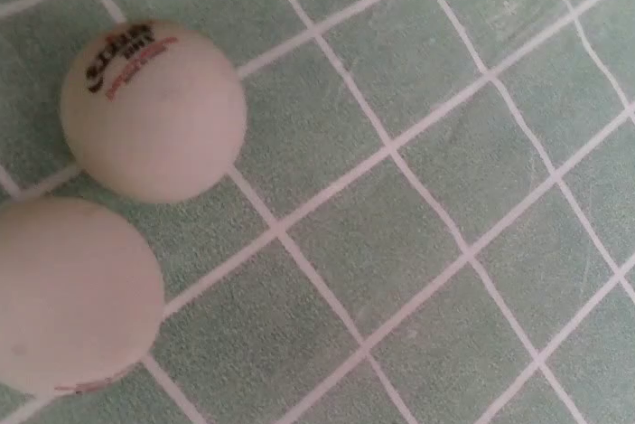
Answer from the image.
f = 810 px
1. If the camera pans right, does the plain ball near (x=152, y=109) leave the frame later or earlier than whatever is at the centre right now?
earlier
2. If something struck the gridded cloth near (x=546, y=254) on its left as seen in the photo, would the gridded cloth near (x=546, y=254) move toward the edge or the middle of the frame?
the edge
3. Pushing the plain ball from its left side in the image, would it travel toward the middle or the edge of the photo?
the middle
